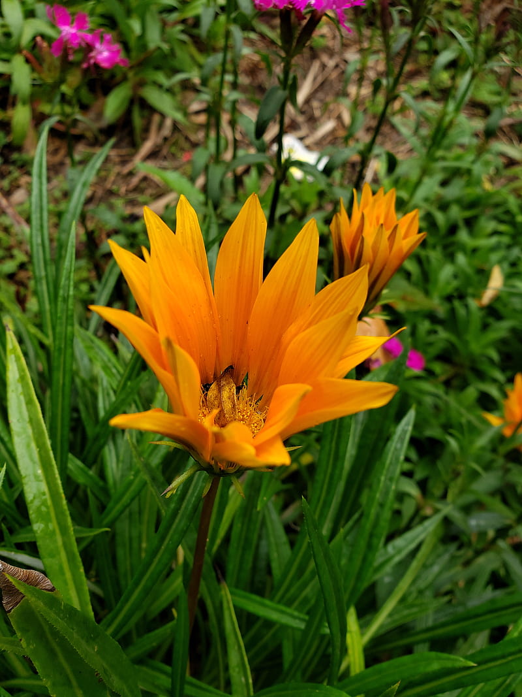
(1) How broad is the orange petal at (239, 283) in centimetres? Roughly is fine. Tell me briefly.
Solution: Best guess: 1 cm.
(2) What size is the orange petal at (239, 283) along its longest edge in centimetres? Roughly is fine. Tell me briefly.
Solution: 4 cm, roughly.
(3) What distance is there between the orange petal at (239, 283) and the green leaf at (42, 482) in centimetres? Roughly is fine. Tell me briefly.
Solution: The distance is about 7 cm.
